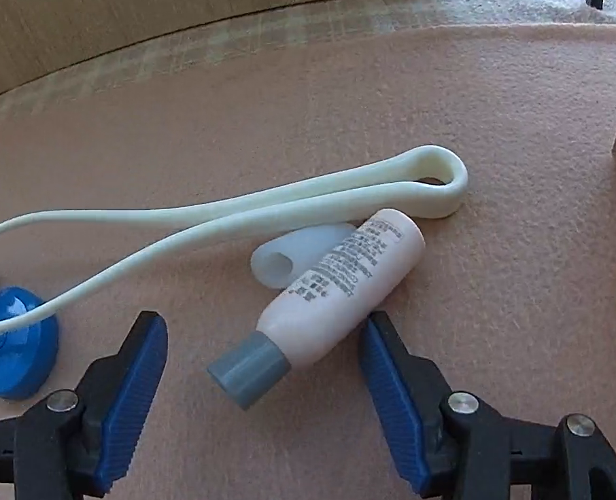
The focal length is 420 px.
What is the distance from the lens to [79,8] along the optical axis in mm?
222

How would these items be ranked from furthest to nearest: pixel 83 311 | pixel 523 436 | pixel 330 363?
pixel 83 311, pixel 330 363, pixel 523 436

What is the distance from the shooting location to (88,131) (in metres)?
0.21

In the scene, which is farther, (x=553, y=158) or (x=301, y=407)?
(x=553, y=158)

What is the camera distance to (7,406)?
0.14 metres

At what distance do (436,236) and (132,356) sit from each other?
10.2 cm

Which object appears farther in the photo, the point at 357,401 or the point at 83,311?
the point at 83,311

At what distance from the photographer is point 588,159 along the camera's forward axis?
0.14 metres

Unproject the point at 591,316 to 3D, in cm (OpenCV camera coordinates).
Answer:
(9.2, 2.4, 11.3)

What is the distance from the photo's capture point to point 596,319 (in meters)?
0.11

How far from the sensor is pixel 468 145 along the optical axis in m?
0.15

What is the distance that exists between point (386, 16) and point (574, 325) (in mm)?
183

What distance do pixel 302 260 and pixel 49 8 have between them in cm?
26.6

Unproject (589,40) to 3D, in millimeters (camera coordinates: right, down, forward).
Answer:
(156, -105, 167)

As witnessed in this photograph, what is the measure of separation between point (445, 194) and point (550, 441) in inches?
3.45

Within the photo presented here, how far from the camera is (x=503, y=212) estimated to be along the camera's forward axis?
13.7cm

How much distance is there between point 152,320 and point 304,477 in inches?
2.50

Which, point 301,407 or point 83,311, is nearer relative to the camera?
point 301,407

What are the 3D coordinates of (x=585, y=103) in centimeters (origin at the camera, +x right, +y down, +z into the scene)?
(12.6, -6.1, 15.0)

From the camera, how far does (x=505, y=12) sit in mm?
190

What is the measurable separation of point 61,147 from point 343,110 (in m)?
0.16

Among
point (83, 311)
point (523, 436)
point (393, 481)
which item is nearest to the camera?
point (523, 436)

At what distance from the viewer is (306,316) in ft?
0.34
